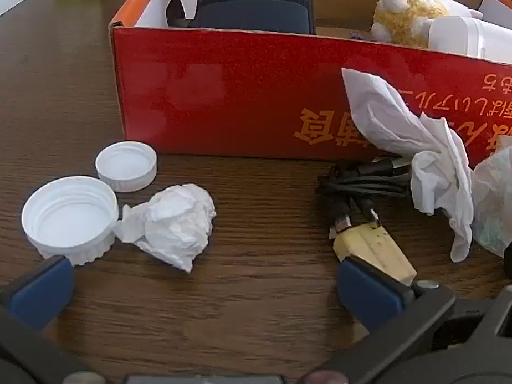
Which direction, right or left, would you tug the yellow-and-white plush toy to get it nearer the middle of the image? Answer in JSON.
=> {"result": "left"}
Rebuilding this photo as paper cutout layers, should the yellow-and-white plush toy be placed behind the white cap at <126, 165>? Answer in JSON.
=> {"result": "yes"}
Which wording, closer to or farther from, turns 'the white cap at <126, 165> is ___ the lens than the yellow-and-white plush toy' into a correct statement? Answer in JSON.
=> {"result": "closer to"}
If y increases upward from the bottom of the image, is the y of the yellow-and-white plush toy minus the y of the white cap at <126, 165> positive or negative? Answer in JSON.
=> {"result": "positive"}
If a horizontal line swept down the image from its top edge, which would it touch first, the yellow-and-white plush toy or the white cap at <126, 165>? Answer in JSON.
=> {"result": "the yellow-and-white plush toy"}
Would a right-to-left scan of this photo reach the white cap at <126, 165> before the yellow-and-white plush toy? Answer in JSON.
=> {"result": "no"}
